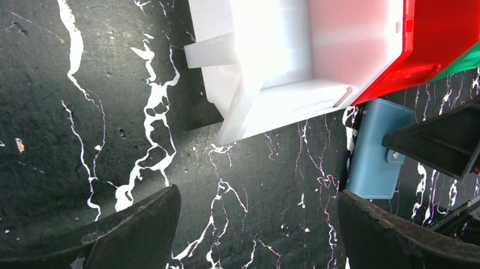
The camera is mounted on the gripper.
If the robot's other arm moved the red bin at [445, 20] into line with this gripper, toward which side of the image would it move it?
Left.
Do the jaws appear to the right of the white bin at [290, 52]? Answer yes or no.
No.
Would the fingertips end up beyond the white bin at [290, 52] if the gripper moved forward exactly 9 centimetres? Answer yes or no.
No.
